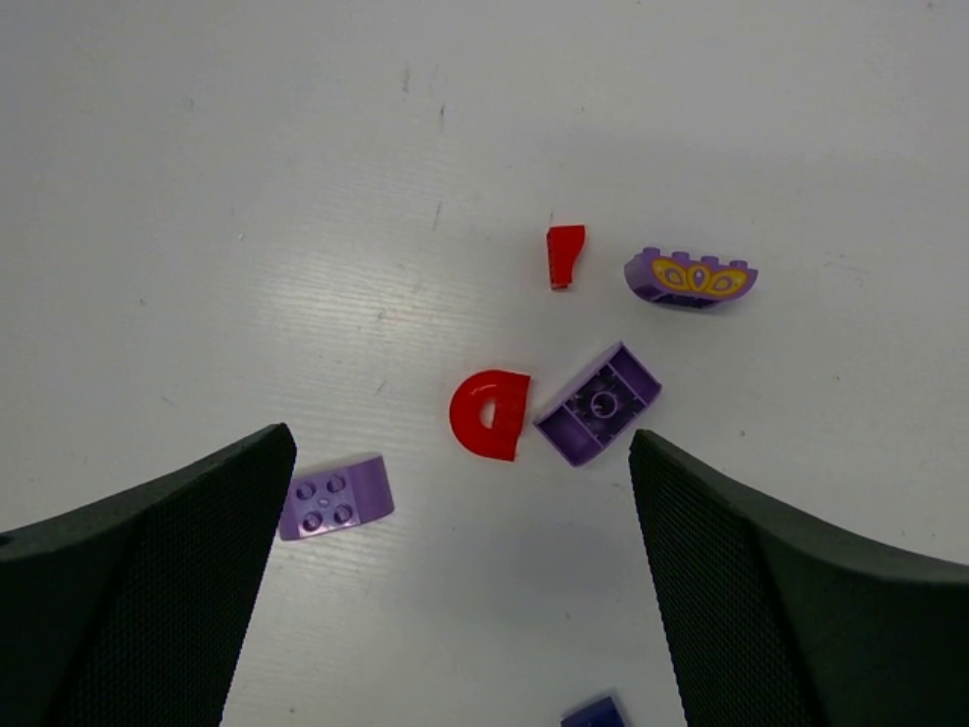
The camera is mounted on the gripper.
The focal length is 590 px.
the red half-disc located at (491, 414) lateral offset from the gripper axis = right 9 mm
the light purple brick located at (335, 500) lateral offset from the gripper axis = left 71 mm
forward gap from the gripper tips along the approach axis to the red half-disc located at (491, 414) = 103 mm
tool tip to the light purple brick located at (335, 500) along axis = 60 mm
